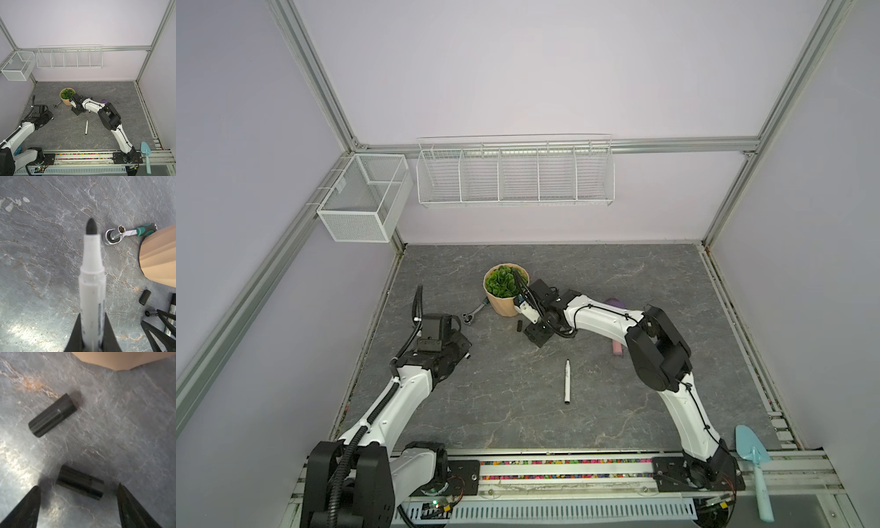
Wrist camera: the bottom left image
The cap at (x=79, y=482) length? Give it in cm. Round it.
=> about 4 cm
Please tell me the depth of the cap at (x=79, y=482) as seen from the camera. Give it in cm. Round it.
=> about 9 cm
